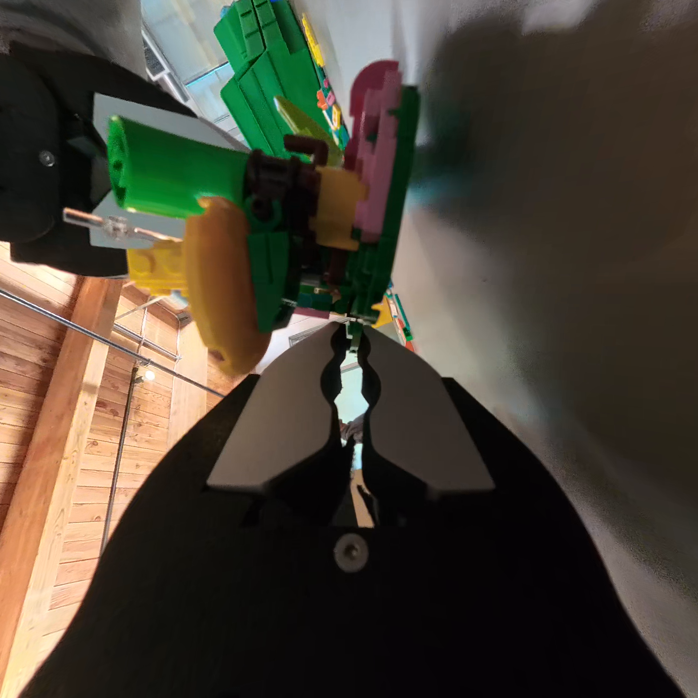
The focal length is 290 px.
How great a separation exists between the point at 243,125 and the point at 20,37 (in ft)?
1.005

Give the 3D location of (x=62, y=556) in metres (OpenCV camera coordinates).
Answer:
(-2.057, 1.486, 2.102)

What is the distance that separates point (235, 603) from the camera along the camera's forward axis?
1.72 inches

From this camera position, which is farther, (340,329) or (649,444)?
(340,329)

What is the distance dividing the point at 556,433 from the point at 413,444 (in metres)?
0.031

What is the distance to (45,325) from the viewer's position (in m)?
2.487

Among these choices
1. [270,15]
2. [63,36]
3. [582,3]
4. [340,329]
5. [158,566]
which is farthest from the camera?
[270,15]

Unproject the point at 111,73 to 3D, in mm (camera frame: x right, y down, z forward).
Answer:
(-101, -118, 125)

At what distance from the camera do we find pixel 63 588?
6.706 feet

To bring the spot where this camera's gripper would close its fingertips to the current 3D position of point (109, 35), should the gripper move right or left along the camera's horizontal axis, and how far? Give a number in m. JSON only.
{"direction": "left", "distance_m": 0.149}

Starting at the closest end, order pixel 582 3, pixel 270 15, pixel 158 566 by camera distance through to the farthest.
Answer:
pixel 582 3
pixel 158 566
pixel 270 15

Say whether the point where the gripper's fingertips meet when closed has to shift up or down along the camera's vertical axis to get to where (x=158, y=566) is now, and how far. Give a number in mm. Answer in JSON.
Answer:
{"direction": "down", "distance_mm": 47}

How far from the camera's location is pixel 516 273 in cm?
5.6

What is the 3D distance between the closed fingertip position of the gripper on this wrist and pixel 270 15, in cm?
52.0

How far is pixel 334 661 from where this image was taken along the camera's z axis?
3.9cm

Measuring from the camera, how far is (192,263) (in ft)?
0.228

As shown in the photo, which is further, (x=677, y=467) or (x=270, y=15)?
(x=270, y=15)

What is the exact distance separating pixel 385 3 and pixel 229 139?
3.62 inches

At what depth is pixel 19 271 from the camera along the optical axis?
7.793 ft

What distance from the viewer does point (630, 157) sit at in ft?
0.092

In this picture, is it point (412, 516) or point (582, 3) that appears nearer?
point (582, 3)

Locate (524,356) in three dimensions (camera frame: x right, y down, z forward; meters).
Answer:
(0.039, 0.002, 0.066)

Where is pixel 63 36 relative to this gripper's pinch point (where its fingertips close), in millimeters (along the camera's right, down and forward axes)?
(-163, -168, 23)

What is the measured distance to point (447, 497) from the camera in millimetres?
62

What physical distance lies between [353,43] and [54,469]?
2861 millimetres

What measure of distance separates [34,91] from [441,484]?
20.7 cm

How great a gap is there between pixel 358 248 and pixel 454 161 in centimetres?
2.9
